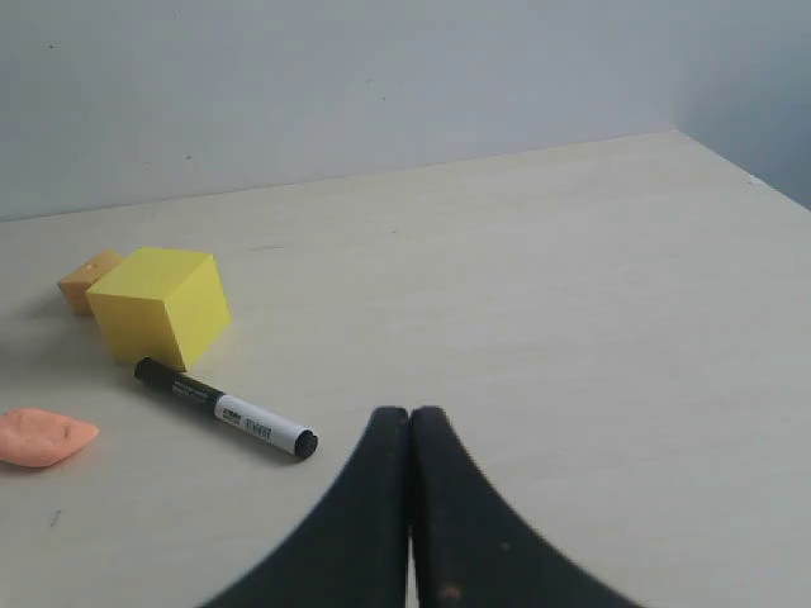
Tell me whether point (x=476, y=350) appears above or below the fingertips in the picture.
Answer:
above
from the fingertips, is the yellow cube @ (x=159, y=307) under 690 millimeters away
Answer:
yep
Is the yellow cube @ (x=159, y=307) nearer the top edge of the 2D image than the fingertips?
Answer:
yep
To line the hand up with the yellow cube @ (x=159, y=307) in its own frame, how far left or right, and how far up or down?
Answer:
left 154 millimeters / down 82 millimeters
